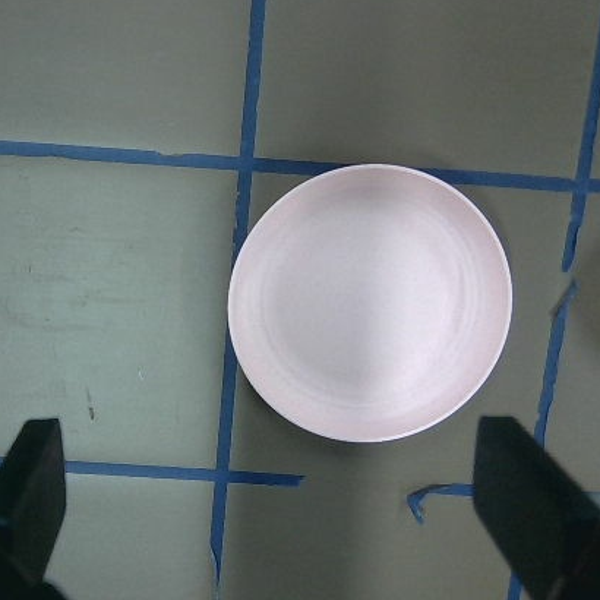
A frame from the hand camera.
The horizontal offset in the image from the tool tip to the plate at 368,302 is 0.089 m right.
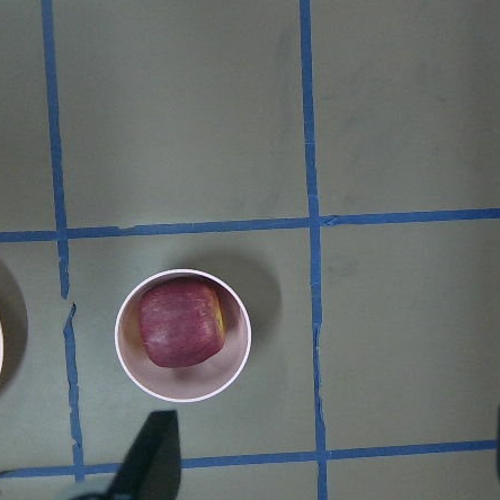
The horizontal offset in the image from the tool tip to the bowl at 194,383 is 0.109 m left.
